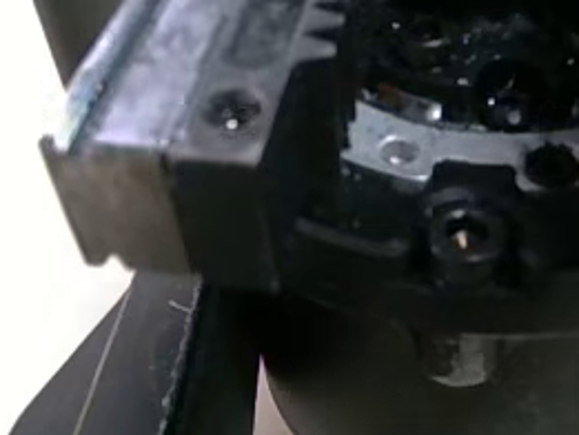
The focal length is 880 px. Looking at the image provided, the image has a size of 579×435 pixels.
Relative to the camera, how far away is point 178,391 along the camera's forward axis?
66 millimetres

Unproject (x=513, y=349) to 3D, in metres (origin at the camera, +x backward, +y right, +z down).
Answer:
(-0.066, 0.017, 0.010)

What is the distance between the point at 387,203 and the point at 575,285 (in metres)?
0.013

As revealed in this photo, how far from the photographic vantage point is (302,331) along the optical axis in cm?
7.6

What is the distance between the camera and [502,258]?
0.179 feet

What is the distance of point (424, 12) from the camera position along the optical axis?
0.068 meters

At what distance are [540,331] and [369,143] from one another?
17 millimetres

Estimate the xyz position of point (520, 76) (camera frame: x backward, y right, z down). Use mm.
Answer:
(-64, 17, -11)

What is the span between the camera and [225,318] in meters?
0.076

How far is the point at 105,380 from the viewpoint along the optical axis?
0.222 feet

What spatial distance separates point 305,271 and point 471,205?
0.47 inches

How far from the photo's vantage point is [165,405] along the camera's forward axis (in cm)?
6.5

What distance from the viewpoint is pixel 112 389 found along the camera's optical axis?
0.067 m

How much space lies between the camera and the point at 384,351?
0.229 feet

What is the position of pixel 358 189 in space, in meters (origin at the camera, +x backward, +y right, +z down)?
(-0.058, 0.005, -0.002)
